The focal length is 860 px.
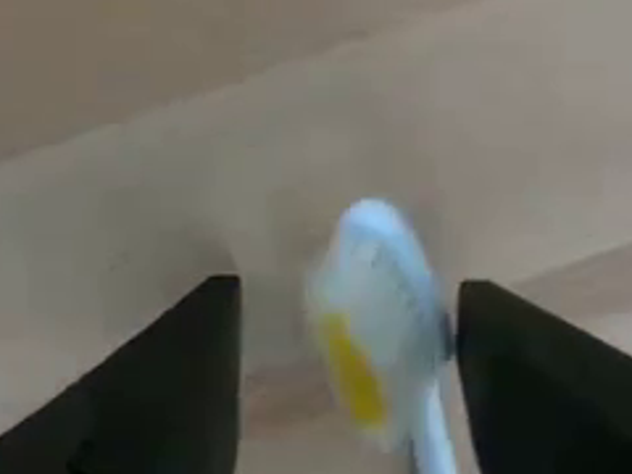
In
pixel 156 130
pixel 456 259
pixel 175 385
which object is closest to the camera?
pixel 175 385

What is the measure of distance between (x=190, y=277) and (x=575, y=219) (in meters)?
0.05

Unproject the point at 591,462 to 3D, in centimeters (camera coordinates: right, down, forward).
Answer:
(2.3, 1.9, 7.4)

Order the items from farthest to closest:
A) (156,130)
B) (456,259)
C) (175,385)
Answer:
(456,259)
(156,130)
(175,385)

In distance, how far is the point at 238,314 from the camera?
0.10 metres

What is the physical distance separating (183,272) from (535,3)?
5.4 cm

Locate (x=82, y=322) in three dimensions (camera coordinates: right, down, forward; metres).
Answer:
(-0.030, 0.011, 0.110)

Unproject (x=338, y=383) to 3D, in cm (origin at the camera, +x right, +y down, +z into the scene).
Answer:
(0.3, 2.0, 11.8)

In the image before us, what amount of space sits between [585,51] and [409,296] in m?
0.04

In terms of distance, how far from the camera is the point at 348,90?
0.10 meters

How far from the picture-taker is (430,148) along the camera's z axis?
0.353 ft

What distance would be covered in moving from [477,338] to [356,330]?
1.8 centimetres

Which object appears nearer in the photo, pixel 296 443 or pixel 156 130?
pixel 156 130

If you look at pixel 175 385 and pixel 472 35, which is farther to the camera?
pixel 472 35

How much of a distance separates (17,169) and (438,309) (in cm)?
5.9

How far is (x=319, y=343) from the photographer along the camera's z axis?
0.12 m

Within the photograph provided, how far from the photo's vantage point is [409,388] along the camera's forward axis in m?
0.12

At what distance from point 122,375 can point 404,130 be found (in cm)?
4.7

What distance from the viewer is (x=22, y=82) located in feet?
0.29

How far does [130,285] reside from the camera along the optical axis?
4.27 inches

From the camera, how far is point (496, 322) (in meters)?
0.09

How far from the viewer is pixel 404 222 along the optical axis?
11.3cm
